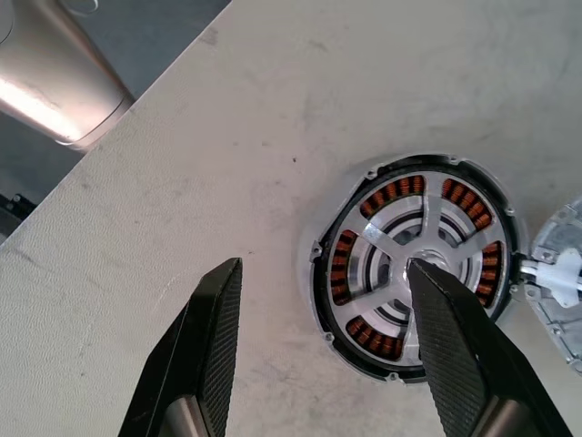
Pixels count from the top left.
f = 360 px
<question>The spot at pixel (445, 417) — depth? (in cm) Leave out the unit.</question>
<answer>7.8</answer>
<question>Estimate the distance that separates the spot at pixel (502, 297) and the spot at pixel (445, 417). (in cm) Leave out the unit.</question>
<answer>9.0</answer>
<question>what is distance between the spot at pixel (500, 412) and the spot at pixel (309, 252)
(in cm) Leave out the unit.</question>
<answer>9.1</answer>
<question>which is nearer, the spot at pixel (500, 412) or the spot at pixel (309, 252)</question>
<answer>spot at pixel (500, 412)</answer>
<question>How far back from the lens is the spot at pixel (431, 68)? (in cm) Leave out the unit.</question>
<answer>16.3</answer>
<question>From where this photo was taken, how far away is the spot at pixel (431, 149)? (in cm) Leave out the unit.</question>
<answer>16.4</answer>
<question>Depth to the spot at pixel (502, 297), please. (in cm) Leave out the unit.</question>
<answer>14.8</answer>
